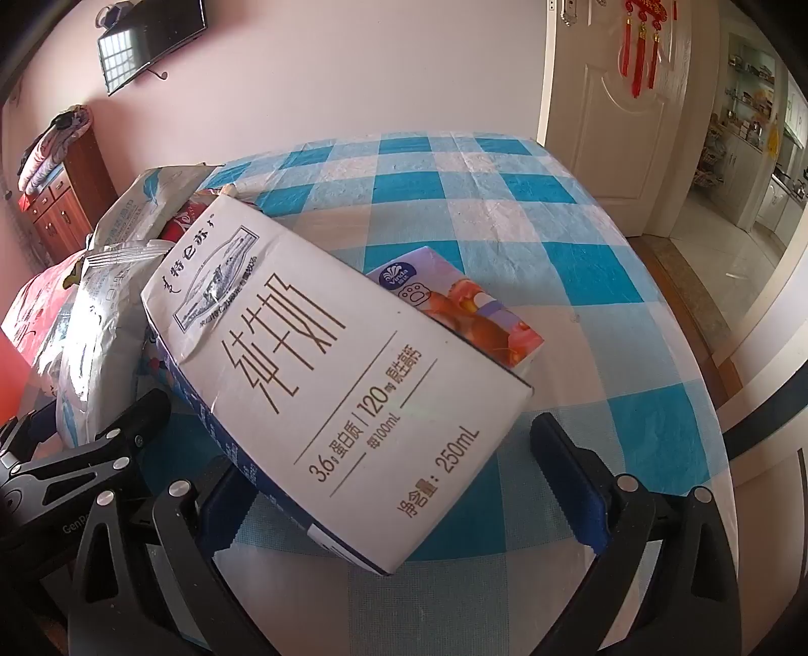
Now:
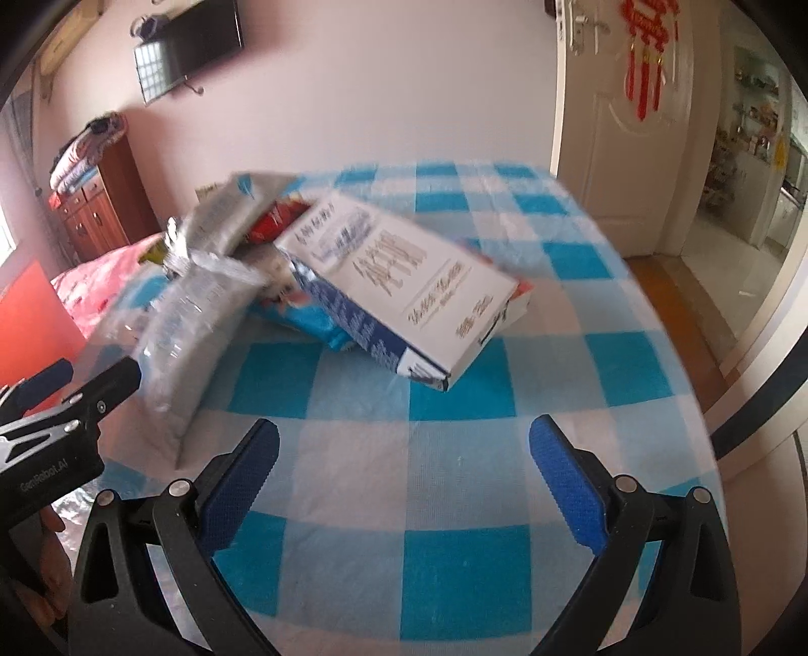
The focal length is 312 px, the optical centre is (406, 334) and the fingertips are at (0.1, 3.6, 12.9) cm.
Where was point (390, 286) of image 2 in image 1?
[278, 395]
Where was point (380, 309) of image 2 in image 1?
[261, 444]
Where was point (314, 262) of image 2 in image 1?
[173, 331]
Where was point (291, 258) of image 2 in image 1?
[149, 319]
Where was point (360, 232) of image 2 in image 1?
[237, 277]
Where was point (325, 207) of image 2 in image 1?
[204, 228]
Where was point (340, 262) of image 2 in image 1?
[203, 336]
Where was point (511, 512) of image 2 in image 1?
out of view
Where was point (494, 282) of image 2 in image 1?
[481, 393]
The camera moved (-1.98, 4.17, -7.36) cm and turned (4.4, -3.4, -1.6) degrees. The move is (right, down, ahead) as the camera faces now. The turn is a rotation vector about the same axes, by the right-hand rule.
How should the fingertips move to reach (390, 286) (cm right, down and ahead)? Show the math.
In image 1: (278, 395)
Lens distortion: small
With the camera's turn undone = (278, 395) rotated by (-4.4, 3.4, 1.6) degrees = (295, 415)
Shift in y = 415 - 286 = 129 px
Pixels from centre = 415 - 334 = 81 px
Depth = (focal length * move down - pixels from centre * move ahead) / shift = (312 * 4.17 - 81 * (-7.36)) / 129 = (1301.04 - (-596.16)) / 129 = 1897.2 / 129 = 14.7 cm
Right of the camera = (x - centre x) * depth / focal length = (390 - 406) * 14.7 / 312 = -0.8 cm
Down from the camera = (y - centre y) * depth / focal length = (286 - 334) * 14.7 / 312 = -2.3 cm
From the fingertips = (right, down, depth) - fingertips = (-0.8, -2.3, 14.7) - (0.1, 3.6, 12.9) = (-0.9, -5.9, 1.8) cm
Would closing now pinch that exact spot? no
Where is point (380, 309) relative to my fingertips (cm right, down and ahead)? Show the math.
In image 1: (261, 444)
Lens distortion: large, but it has little effect on this depth
With the camera's turn undone = (261, 444) rotated by (-4.4, 3.4, 1.6) degrees = (276, 465)
Shift in y = 465 - 309 = 156 px
Pixels from centre = 465 - 334 = 131 px
Depth = (focal length * move down - pixels from centre * move ahead) / shift = (312 * 4.17 - 131 * (-7.36)) / 156 = (1301.04 - (-964.16)) / 156 = 2265.2 / 156 = 14.5 cm
Right of the camera = (x - centre x) * depth / focal length = (380 - 406) * 14.5 / 312 = -1.2 cm
Down from the camera = (y - centre y) * depth / focal length = (309 - 334) * 14.5 / 312 = -1.2 cm
From the fingertips = (right, down, depth) - fingertips = (-1.2, -1.2, 14.5) - (0.1, 3.6, 12.9) = (-1.3, -4.8, 1.6) cm
Would closing now pinch that exact spot? no
